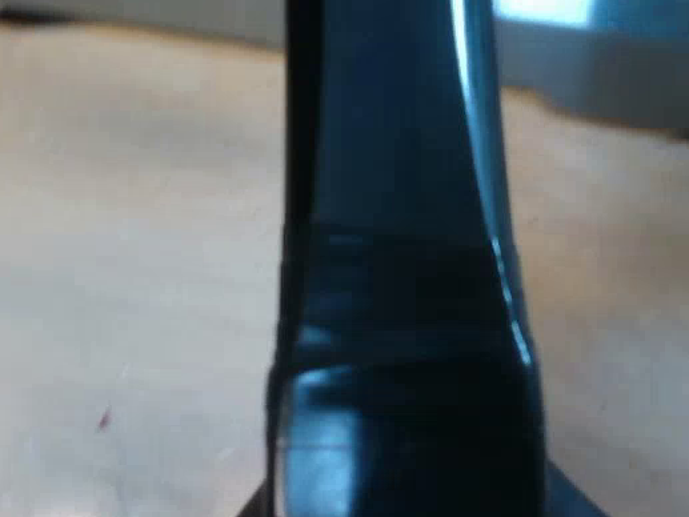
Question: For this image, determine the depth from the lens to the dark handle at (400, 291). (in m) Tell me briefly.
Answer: It's roughly 0.075 meters from the lens.

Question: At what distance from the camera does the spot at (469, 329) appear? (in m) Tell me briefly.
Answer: 0.074 meters or so.

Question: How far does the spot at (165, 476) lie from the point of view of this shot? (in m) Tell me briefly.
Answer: It's 0.245 meters away.

